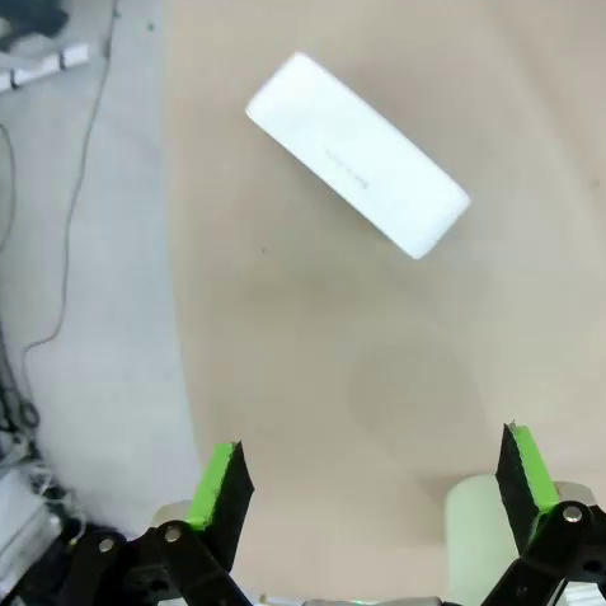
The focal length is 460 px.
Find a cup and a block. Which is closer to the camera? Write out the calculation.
Cup: pixel (488, 506), depth ≈ 32.6 cm
Block: pixel (357, 156), depth ≈ 24.1 cm
Comparison: 24.1 < 32.6
Closer: block
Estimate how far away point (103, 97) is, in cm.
120.7
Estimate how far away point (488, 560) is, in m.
0.270
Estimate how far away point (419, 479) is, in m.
0.377
